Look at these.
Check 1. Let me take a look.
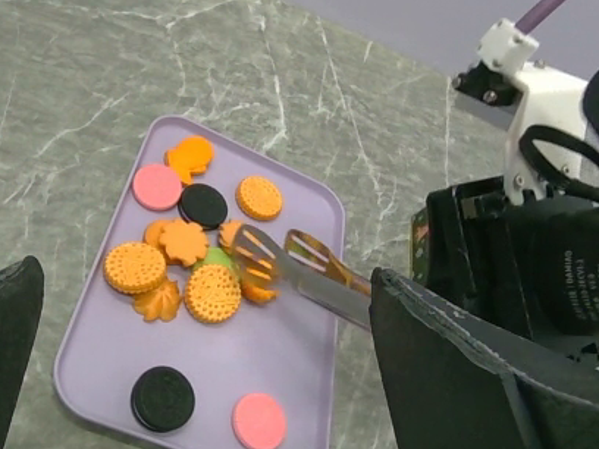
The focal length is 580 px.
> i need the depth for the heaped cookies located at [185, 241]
approx. 479 mm
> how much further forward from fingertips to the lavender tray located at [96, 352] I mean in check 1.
approx. 104 mm
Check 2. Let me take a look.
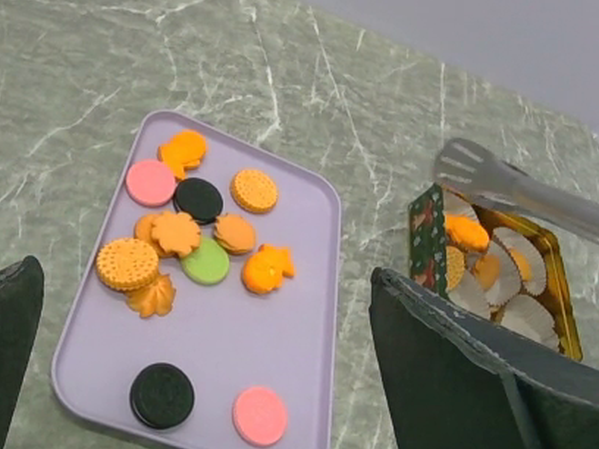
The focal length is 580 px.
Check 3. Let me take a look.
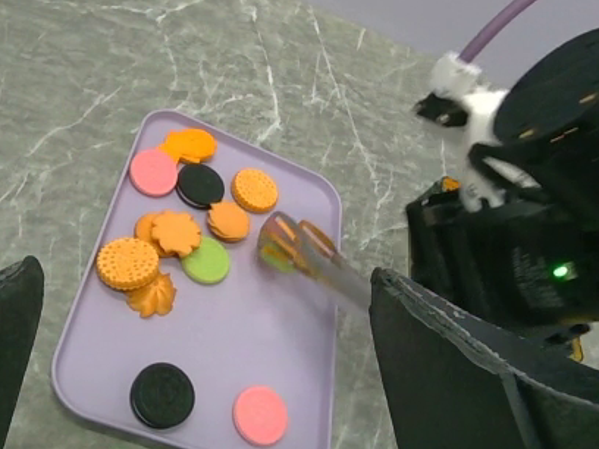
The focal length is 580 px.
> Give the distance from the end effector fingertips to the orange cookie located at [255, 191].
approx. 408 mm
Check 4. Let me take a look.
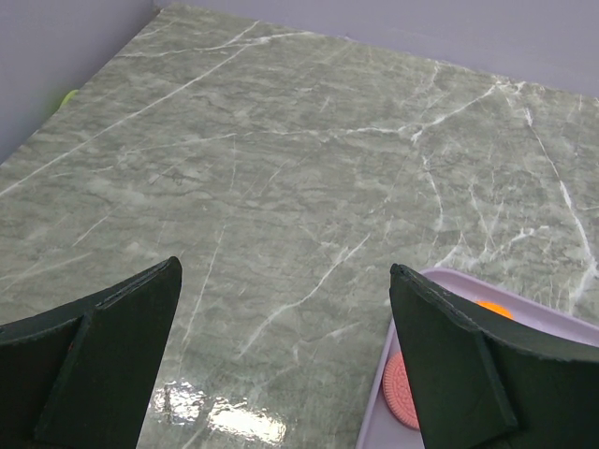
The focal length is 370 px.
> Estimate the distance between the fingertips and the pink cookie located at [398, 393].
approx. 112 mm
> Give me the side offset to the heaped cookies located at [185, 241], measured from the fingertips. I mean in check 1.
left 31 mm
